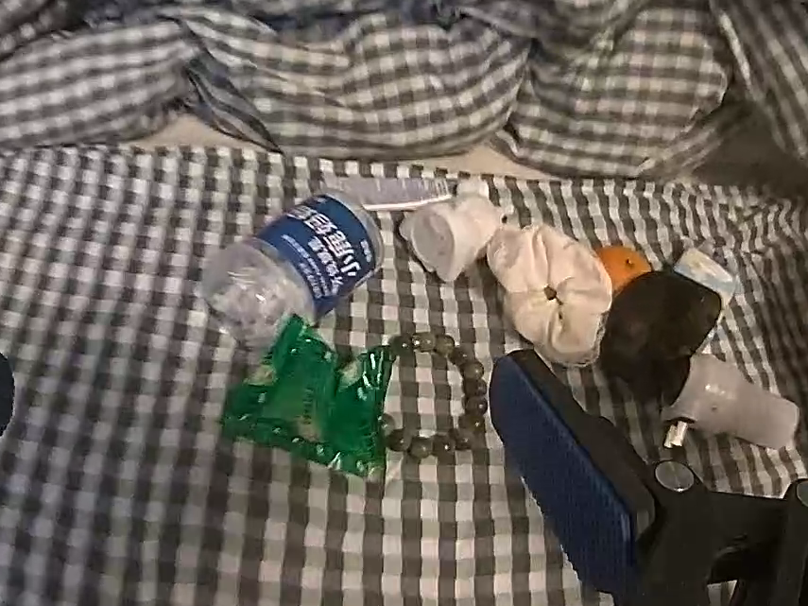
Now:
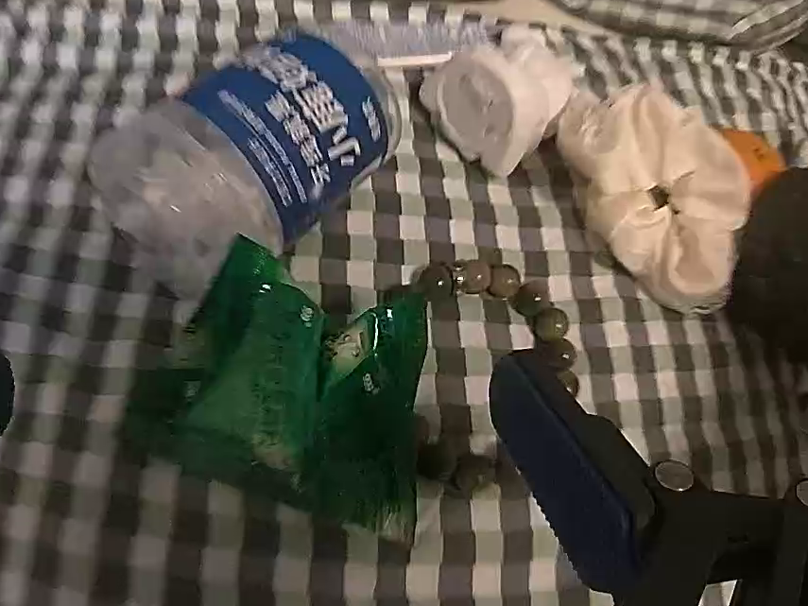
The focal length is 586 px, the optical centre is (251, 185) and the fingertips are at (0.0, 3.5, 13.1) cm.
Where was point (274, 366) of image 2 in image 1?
[309, 382]
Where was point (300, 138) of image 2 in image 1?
[326, 261]
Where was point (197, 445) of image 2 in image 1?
[264, 427]
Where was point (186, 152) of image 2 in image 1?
[264, 268]
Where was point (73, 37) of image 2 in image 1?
[170, 178]
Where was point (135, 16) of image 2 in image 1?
[213, 166]
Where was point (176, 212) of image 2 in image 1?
[256, 300]
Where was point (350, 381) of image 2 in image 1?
[350, 390]
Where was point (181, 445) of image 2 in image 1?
[255, 428]
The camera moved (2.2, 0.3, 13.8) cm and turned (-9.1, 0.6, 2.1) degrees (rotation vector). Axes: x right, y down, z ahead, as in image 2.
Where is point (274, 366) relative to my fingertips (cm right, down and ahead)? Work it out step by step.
Same point in image 1: (309, 382)
Lens distortion: too large to triangulate
Depth ≈ 14.4 cm
Right of the camera ≈ 0.6 cm
Down from the camera ≈ 4.6 cm
From the fingertips = (right, down, depth) − fingertips = (0.6, 4.6, 14.4) − (0.0, 3.5, 13.1) = (0.6, 1.1, 1.3) cm
Would the fingertips close on that exact spot? maybe
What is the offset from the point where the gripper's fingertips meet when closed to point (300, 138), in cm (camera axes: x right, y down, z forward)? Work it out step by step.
Same point in image 1: (326, 261)
Lens distortion: small
With the camera's turn undone = (326, 261) rotated by (9.1, -0.6, -2.1) degrees = (320, 165)
Disparity in y = 165 − 138 = 27 px
Pixels from centre = 165 − 185 = -20 px
Depth = (focal length × move down − pixels from centre × move ahead) / disparity = (586 × 0.3 − (-20) × 13.8) / 27 = (175.8 − (-276)) / 27 = 451.8 / 27 = 16.7 cm
Right of the camera = (x − centre x) × depth / focal length = (300 − 251) × 16.7 / 586 = 1.4 cm
Down from the camera = (y − centre y) × depth / focal length = (138 − 185) × 16.7 / 586 = -1.3 cm
From the fingertips = (right, down, depth) − fingertips = (1.4, -1.3, 16.7) − (0.0, 3.5, 13.1) = (1.4, -4.8, 3.6) cm
Would the fingertips close on that exact spot? no
